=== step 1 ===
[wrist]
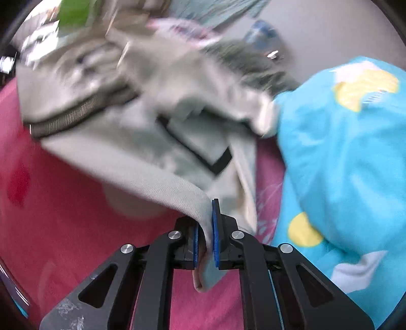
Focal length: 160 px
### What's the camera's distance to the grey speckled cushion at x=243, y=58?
36.3 cm from the camera.

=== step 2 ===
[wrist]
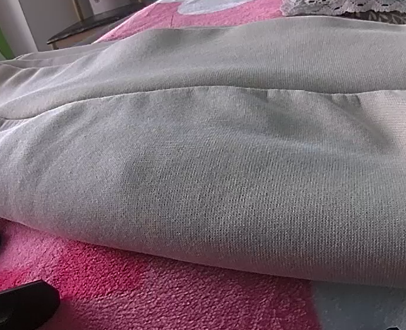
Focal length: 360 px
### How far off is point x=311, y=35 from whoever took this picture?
Somewhere near 17.9 cm.

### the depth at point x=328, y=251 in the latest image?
I'd estimate 9.5 cm.

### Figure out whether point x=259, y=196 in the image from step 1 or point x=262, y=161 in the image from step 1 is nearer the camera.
point x=259, y=196 in the image from step 1

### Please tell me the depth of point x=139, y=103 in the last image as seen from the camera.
Approximately 15.9 cm.

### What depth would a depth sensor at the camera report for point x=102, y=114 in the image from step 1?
It's 16.6 cm away.

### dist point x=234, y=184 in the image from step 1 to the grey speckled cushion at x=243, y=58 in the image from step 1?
roughly 37.6 cm

